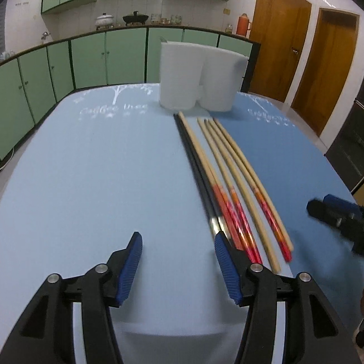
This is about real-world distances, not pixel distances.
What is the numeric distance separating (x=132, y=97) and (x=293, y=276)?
38.1 centimetres

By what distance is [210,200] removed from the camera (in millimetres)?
160

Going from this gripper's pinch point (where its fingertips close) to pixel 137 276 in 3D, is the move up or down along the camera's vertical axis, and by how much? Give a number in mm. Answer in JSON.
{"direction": "down", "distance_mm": 29}

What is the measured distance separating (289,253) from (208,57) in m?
0.288

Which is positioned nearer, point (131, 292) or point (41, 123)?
point (131, 292)

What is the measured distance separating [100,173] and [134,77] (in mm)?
1950

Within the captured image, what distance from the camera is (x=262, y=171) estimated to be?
0.205 metres

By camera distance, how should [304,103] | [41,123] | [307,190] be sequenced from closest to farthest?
[307,190]
[41,123]
[304,103]

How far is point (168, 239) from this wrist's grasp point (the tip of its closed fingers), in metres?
0.011

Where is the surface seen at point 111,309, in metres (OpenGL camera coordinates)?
(-0.050, -0.090, -0.089)

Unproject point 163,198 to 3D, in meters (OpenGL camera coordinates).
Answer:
(-0.017, -0.016, -0.160)

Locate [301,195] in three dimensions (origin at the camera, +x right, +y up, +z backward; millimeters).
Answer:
(159, -16, -187)

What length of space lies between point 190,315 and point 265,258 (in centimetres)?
8.1

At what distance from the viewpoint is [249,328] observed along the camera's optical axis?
39mm

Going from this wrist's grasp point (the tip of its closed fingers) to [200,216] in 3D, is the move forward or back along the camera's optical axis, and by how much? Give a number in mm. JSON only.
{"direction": "forward", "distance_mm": 24}

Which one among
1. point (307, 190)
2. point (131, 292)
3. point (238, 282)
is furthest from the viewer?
point (307, 190)

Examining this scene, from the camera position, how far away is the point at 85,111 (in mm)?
264

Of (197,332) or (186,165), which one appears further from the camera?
(186,165)

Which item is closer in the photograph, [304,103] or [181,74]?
[181,74]

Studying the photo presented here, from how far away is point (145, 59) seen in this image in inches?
58.59

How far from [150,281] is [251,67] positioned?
211.7 cm

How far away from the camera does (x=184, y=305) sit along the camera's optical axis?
0.328 feet

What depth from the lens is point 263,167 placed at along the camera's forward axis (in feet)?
0.692

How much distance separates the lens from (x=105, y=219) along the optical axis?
0.137m

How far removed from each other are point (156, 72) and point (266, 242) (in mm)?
1999

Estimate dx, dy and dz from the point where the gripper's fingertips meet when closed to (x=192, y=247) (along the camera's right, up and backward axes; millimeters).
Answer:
(12, -11, -3)

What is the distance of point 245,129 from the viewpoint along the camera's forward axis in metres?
0.271
